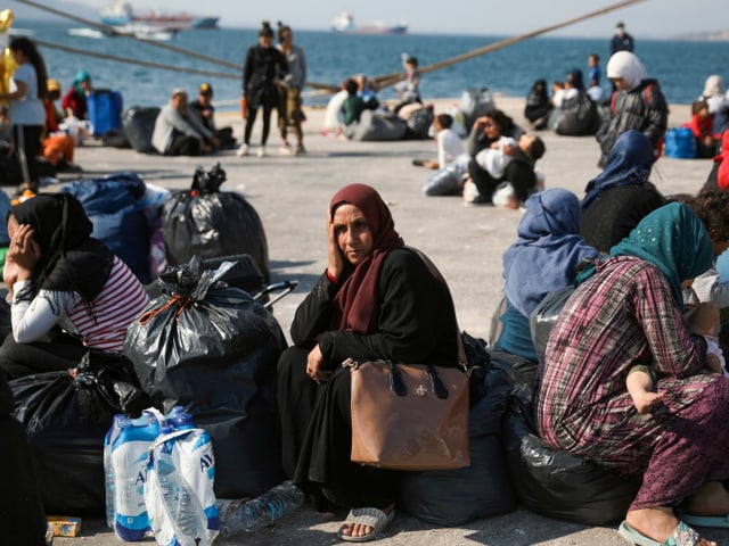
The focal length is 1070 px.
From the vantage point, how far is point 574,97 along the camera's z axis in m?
17.0

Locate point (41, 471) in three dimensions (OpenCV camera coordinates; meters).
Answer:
(-1.20, 0.74, 3.96)

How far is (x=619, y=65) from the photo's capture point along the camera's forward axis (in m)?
9.01

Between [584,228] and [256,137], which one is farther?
[256,137]

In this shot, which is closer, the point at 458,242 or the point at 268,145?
the point at 458,242

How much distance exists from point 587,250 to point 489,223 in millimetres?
4584

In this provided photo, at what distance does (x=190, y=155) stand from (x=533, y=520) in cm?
1107

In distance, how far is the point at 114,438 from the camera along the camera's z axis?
379 cm

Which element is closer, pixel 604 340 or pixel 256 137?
pixel 604 340

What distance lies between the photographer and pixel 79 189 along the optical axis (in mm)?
7305

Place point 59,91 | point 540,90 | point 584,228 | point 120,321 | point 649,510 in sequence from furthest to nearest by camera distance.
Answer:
1. point 540,90
2. point 59,91
3. point 584,228
4. point 120,321
5. point 649,510

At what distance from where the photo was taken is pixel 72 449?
13.0 ft

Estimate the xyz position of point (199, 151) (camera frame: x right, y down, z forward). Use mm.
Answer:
(-2202, -1623, 14297)

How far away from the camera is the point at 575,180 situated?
40.0 feet

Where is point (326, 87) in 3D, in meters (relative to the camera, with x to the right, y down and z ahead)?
(-0.68, -3.30, 18.92)

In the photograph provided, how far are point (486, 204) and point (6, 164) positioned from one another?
533 cm

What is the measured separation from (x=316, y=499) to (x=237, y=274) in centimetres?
184

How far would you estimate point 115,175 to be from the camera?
7.38 m

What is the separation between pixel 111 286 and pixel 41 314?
1.04ft

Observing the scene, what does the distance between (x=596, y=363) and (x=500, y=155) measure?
6709 mm

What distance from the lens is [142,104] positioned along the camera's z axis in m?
33.6

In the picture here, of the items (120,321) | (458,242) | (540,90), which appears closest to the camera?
(120,321)

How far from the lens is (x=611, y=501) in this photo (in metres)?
3.79
